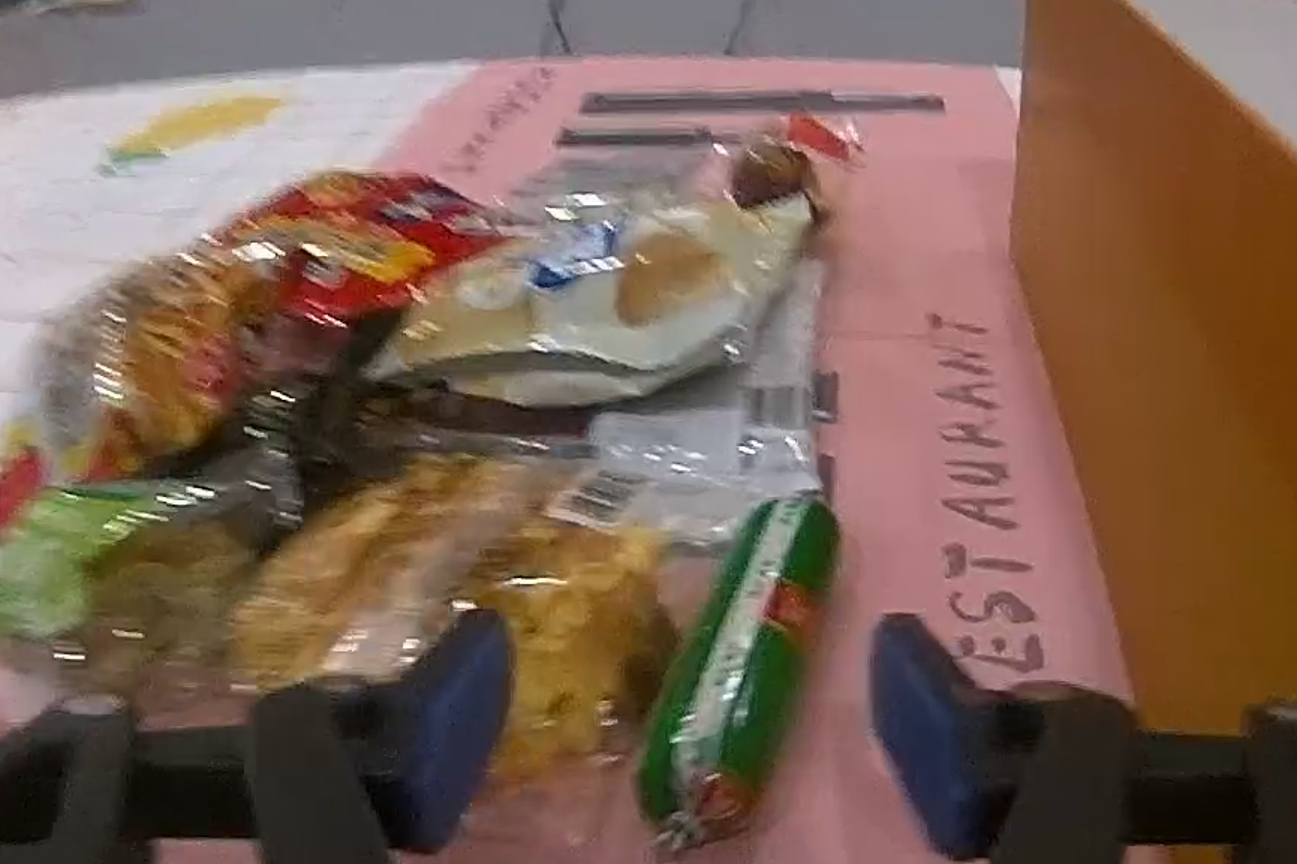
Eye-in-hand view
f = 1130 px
<question>So which is further, the green sausage stick or the orange box?</question>
<answer>the green sausage stick</answer>
<question>Estimate the green sausage stick's real width, not how big it looks in the image.</question>
<answer>2.2 cm</answer>
